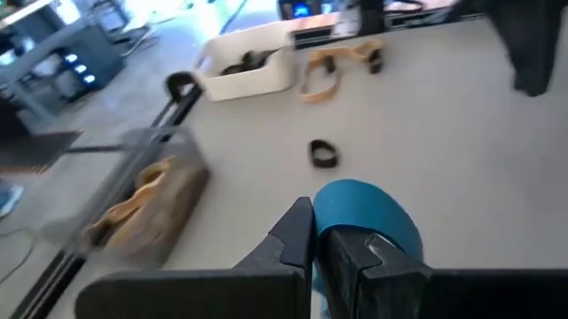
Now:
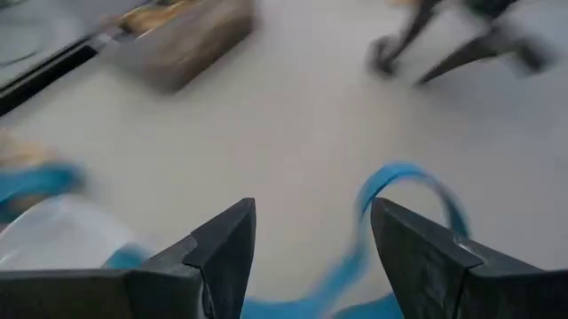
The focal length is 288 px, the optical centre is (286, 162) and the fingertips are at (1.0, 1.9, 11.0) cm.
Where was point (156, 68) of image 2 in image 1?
[138, 252]
